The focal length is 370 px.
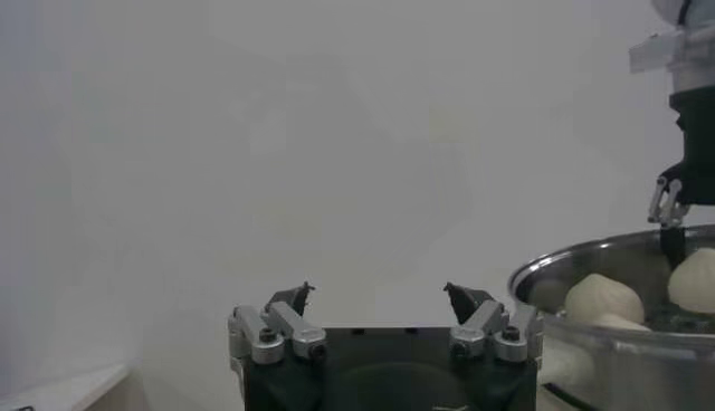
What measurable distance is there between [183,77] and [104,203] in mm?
262

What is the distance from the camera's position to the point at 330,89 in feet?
2.098

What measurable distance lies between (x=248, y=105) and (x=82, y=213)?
0.350 metres

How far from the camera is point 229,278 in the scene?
2.191ft

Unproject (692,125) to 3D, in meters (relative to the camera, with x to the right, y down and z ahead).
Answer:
(0.312, -0.076, 0.342)

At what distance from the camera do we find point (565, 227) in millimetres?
685

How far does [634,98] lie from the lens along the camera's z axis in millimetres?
669

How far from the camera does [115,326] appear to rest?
667 millimetres

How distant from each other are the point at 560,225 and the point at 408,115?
1.150ft

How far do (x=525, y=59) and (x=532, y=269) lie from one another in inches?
16.06

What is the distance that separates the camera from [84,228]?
643 mm

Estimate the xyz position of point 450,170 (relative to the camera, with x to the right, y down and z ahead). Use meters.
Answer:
(0.165, -0.066, 0.665)

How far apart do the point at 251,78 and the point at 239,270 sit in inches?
13.38

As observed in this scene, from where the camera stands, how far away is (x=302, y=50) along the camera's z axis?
63.0 cm

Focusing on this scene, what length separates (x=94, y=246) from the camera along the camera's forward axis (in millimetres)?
648

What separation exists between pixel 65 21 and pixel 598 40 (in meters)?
0.920

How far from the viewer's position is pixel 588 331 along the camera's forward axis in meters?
0.268

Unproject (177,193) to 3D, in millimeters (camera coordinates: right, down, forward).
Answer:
(-322, -23, 646)
